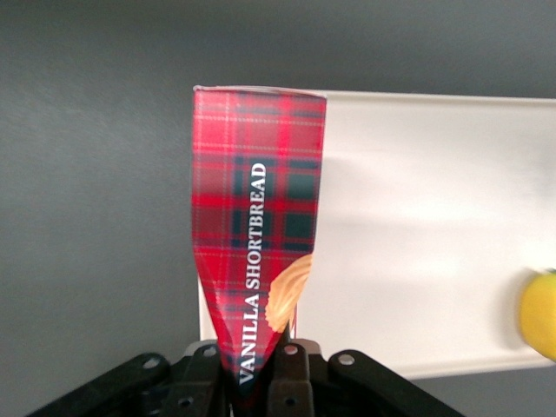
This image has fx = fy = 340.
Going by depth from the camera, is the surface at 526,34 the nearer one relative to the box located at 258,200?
No
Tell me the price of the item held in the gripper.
Can't tell from the photo
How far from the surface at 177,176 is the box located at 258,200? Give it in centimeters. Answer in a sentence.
The direct distance between the box located at 258,200 and the surface at 177,176 works out to 20.5cm.
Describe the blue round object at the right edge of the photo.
It's yellow, not blue, and only partly in view
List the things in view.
Shortbread package, white tray, yellow lemon-like object, black gripper, grey surface
